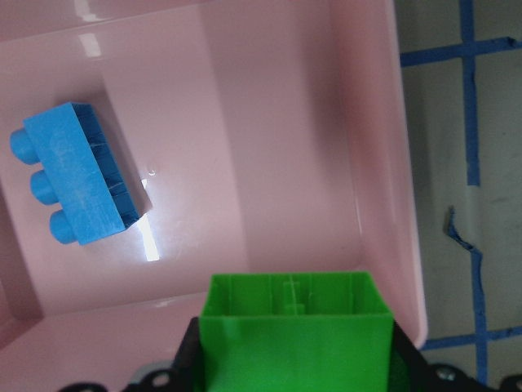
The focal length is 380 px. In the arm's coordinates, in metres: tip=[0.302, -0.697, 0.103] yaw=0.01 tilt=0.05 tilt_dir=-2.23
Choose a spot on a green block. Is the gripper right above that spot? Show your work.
Green block: at (289, 332)
Spot straight below the gripper: (290, 332)
Gap right in the image ≈ -0.002 m
Gap up in the image ≈ 0.018 m
Image right, in the arm's axes = (cos(yaw), sin(yaw)) = (cos(0.01), sin(0.01)) = (1.000, 0.010)
Image up, in the arm's axes = (-sin(yaw), cos(yaw)) = (-0.010, 1.000)
Move = gap right × image right + gap up × image up = -0.002 × (1.000, 0.010) + 0.018 × (-0.010, 1.000) = (-0.002, 0.018) m
New position = tip + move = (0.302, -0.697) + (-0.002, 0.018) = (0.300, -0.679) m
Distance to move = √((-0.002)² + 0.018²) = 0.018 m
Lined up (within 0.02 m)? 0.018 < 0.02, so yes
